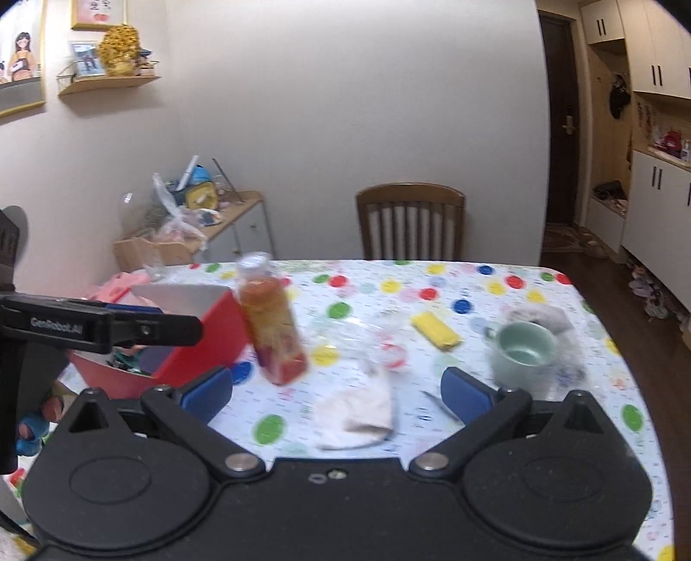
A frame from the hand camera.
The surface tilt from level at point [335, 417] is 5°.
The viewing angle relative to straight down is 61°.
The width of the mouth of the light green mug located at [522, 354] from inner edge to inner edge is 8.1 cm.
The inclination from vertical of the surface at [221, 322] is 2°.
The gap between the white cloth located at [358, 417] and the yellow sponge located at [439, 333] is 9.6 cm.
